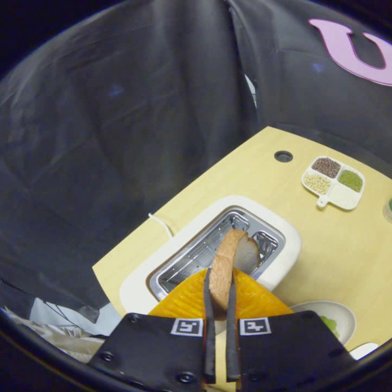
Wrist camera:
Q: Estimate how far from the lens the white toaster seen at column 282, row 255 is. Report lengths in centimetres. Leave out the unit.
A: 13.7
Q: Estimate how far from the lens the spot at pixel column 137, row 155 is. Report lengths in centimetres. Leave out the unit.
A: 56.3
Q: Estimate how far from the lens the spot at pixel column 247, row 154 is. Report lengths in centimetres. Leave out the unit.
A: 48.9
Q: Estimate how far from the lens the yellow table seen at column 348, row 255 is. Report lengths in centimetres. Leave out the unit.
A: 23.0
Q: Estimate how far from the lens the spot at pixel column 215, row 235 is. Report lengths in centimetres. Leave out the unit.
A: 19.1
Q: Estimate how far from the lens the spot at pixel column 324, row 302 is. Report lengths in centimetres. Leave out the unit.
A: 17.1
